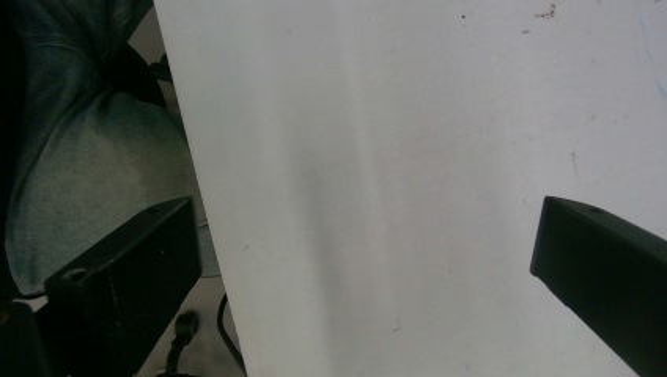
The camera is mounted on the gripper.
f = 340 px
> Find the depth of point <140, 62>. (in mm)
That's 441 millimetres.
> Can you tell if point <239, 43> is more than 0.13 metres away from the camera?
Yes.
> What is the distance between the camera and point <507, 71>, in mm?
Somewhere near 215 millimetres.
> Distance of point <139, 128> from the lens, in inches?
Estimated at 13.4 inches.
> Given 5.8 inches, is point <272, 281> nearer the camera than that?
No.
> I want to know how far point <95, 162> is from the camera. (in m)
0.307 metres, roughly.
